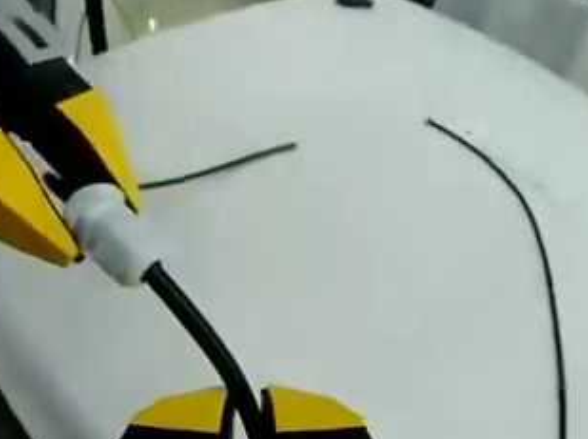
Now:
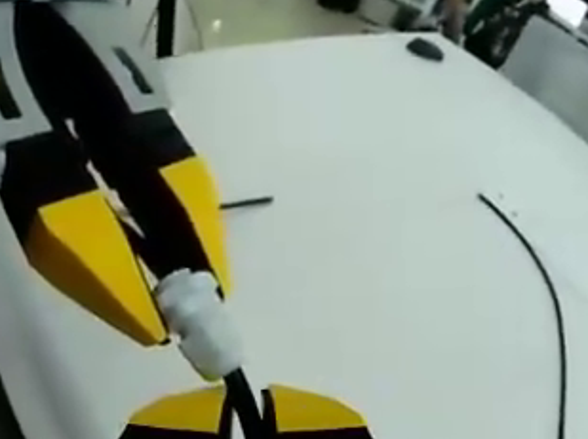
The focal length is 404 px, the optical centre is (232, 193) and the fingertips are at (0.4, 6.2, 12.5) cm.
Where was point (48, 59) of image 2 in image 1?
out of view
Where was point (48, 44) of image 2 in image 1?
out of view
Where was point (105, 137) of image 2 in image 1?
[9, 91]
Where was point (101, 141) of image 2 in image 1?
[6, 96]
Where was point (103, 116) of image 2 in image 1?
[5, 74]
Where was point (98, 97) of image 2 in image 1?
out of view
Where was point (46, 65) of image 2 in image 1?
out of view
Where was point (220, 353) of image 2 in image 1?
[130, 250]
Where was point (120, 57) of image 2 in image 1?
[18, 25]
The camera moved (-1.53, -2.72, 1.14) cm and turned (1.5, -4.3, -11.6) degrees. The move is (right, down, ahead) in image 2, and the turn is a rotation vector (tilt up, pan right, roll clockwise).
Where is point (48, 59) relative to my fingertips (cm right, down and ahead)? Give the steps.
Match in image 1: out of view, so can't triangulate
Depth by eye ≈ 13.3 cm
Right of the camera ≈ -6.9 cm
Down from the camera ≈ -5.0 cm
From the fingertips = (right, down, depth) - fingertips = (-6.9, -5.0, 13.3) - (0.4, 6.2, 12.5) = (-7.3, -11.2, 0.8) cm
Would closing now pinch that exact spot? no
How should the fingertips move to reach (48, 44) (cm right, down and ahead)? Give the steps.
Match in image 1: out of view, so can't triangulate
Depth by eye ≈ 13.1 cm
Right of the camera ≈ -6.8 cm
Down from the camera ≈ -5.5 cm
From the fingertips = (right, down, depth) - fingertips = (-6.8, -5.5, 13.1) - (0.4, 6.2, 12.5) = (-7.2, -11.7, 0.6) cm
Would closing now pinch that exact spot? no
